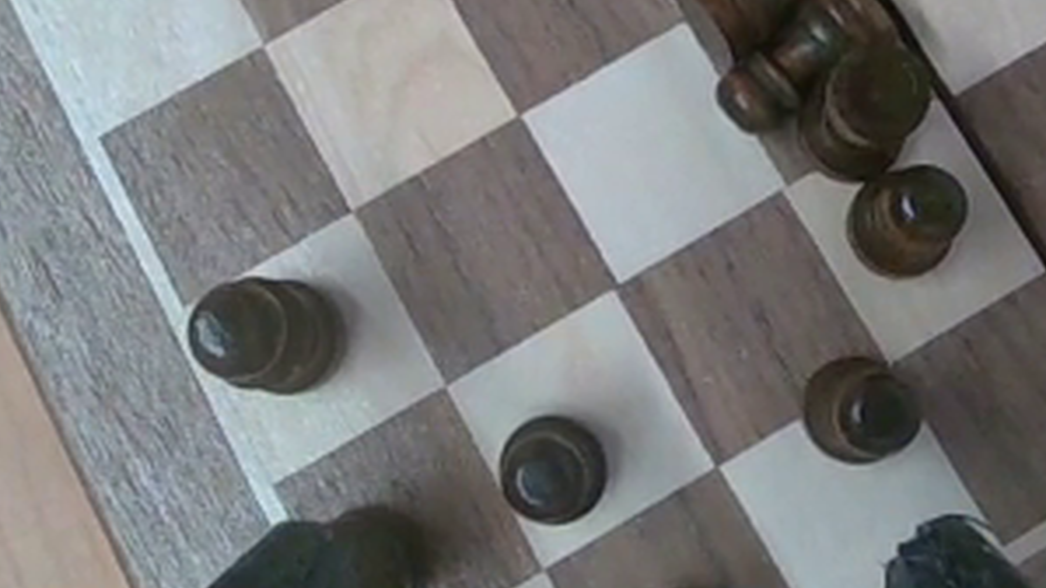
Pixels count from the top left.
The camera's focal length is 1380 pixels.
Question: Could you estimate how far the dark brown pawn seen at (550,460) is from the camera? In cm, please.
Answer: The camera's distance to the dark brown pawn seen at (550,460) comes out to 18.0 centimeters.

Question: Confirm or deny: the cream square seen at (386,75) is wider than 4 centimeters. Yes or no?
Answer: No

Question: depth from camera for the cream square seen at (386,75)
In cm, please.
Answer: The z-distance from the camera to the cream square seen at (386,75) is 21.7 centimeters.

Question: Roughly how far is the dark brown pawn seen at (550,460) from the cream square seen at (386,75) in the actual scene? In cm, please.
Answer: The vector from the dark brown pawn seen at (550,460) to the cream square seen at (386,75) has a length of 6.9 centimeters.

